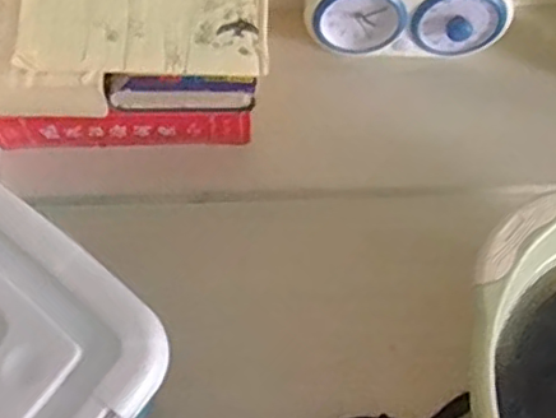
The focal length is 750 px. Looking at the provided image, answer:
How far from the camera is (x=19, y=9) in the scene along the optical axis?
57.3 cm

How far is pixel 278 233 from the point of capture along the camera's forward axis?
0.630 metres

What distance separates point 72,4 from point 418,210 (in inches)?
12.83

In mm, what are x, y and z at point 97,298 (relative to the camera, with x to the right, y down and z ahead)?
(-105, 52, 437)

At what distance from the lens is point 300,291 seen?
61.2 centimetres

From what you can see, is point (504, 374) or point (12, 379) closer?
point (12, 379)

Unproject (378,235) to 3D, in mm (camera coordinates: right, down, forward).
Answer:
(83, 22, 626)

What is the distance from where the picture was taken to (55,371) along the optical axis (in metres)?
0.422

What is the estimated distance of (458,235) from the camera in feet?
2.034

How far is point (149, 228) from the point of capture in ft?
2.072

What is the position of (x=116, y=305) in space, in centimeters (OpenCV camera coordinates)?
(-9.4, 5.6, 43.5)

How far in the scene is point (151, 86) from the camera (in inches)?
22.26

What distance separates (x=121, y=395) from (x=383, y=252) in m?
0.276

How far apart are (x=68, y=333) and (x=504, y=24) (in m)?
0.450

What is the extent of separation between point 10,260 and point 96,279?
54 mm

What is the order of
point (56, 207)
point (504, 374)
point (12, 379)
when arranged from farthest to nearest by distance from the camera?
point (56, 207) > point (504, 374) > point (12, 379)

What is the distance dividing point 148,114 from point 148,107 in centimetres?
1.1

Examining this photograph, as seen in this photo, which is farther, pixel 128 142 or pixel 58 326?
pixel 128 142

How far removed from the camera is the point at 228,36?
57.3cm

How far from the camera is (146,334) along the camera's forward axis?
42.8 centimetres

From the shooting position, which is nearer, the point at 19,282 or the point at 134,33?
the point at 19,282

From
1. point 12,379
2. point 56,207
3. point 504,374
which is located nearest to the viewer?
point 12,379

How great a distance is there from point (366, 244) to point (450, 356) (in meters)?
0.111
